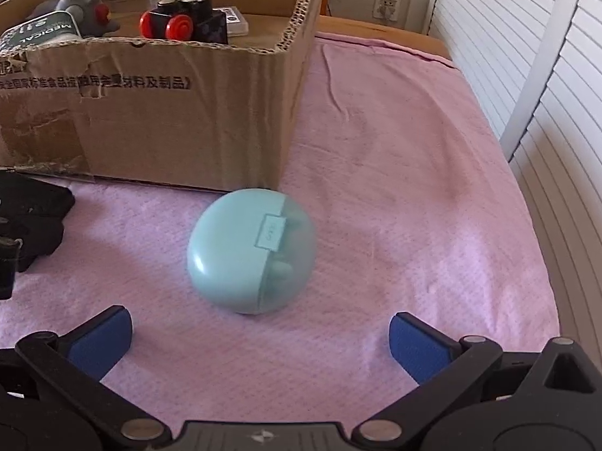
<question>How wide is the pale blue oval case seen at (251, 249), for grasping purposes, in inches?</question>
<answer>Roughly 2.0 inches</answer>
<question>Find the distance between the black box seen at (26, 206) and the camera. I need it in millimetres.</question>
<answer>Roughly 178 millimetres</answer>
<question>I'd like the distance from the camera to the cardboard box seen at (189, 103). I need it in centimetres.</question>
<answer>Roughly 15.6 centimetres</answer>
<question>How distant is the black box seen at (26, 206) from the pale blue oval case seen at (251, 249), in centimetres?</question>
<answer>Roughly 11.9 centimetres</answer>
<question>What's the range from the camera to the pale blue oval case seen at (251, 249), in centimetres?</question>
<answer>Roughly 15.2 centimetres</answer>
